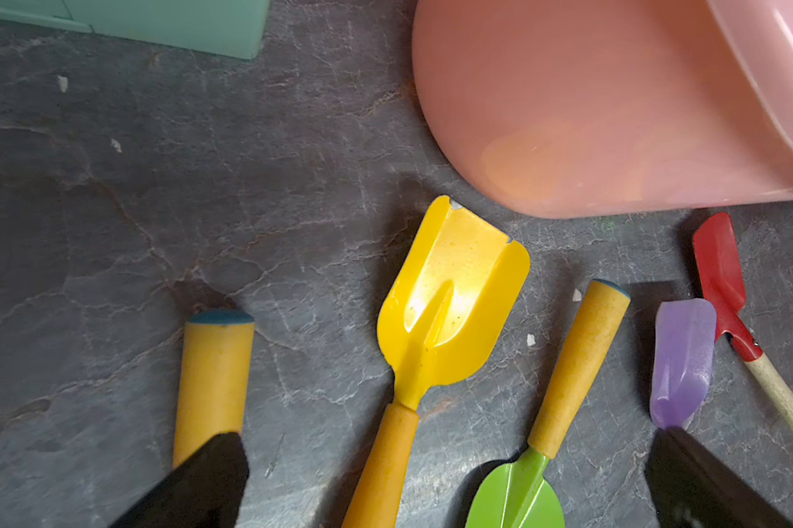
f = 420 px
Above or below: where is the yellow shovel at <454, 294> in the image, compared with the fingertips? above
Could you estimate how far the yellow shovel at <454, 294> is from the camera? 9.2in
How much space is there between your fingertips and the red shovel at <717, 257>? 13.8in
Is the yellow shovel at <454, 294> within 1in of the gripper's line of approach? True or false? false
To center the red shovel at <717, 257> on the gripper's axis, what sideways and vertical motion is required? right: 9.1in, down: 4.2in
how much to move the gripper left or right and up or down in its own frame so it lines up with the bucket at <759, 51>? right: 2.4in, up: 3.0in
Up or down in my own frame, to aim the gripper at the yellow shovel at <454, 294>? down
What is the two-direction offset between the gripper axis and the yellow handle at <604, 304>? right: 3.7in, down: 2.9in
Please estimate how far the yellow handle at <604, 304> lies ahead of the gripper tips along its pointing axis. 5.5in
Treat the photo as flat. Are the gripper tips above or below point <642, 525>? above
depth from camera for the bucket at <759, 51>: 3.2in
